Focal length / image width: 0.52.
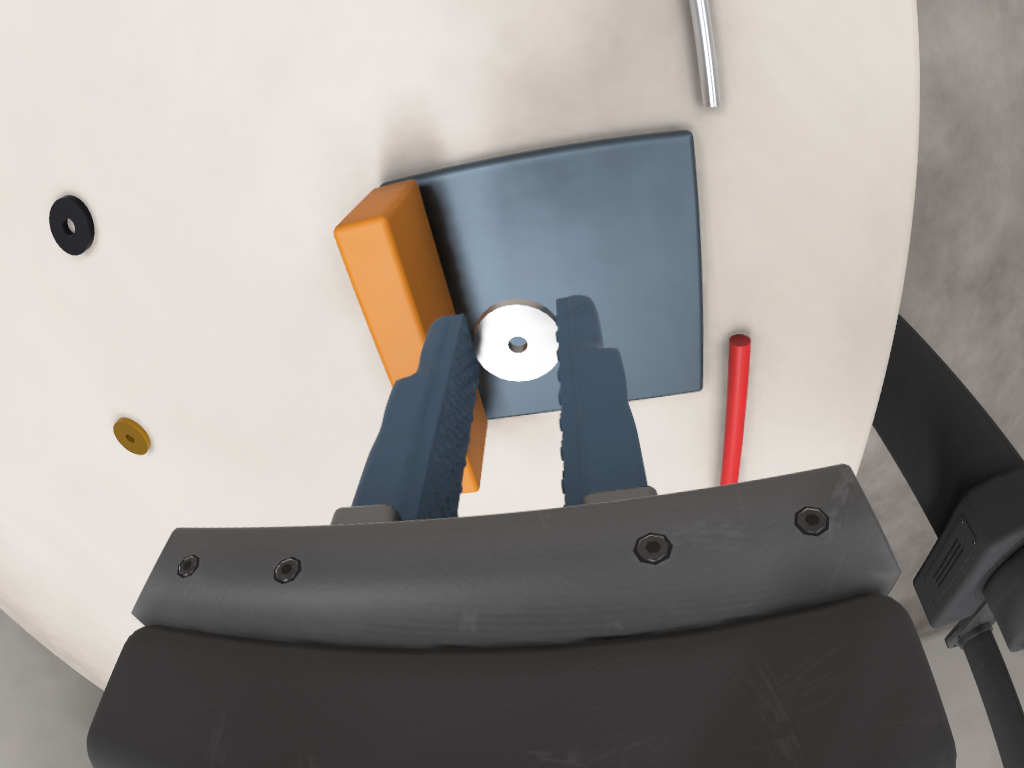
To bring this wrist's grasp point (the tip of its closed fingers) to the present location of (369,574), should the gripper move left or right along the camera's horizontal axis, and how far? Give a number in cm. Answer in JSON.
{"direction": "left", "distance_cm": 2.0}

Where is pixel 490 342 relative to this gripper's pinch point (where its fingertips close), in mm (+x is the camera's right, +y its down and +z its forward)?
(-8, 2, 0)

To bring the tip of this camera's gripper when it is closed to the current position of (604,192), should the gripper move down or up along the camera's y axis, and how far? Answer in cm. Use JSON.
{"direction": "up", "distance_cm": 6.8}

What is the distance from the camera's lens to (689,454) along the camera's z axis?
31.5 cm

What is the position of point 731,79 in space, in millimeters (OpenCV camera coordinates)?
(94, -130, 188)

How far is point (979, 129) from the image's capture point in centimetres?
82.6

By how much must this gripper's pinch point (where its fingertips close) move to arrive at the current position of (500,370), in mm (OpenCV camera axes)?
(-5, 10, 5)

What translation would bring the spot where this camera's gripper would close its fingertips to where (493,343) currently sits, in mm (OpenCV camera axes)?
(-7, 3, 0)

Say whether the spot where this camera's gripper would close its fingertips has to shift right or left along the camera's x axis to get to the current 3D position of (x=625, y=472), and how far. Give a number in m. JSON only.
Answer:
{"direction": "right", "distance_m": 0.018}

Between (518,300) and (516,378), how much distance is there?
25mm

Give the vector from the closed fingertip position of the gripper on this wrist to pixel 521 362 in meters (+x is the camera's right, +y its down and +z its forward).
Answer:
(0.002, 0.008, 0.003)

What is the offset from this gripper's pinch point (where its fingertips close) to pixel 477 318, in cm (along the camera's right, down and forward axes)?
(-1.8, -1.7, 10.3)

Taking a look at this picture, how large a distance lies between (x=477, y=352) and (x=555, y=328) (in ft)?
0.079

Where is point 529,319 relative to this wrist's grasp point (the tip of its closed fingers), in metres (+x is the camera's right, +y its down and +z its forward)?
(0.004, -0.004, -0.006)

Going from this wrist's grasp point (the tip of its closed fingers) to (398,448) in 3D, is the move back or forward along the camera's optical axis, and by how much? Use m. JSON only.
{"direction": "back", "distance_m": 0.048}

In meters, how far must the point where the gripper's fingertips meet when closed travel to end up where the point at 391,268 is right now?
0.060

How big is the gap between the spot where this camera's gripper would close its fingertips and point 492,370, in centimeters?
1.4

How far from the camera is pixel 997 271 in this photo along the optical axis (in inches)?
40.69

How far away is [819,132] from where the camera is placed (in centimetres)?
19.6

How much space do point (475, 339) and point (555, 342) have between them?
23 mm
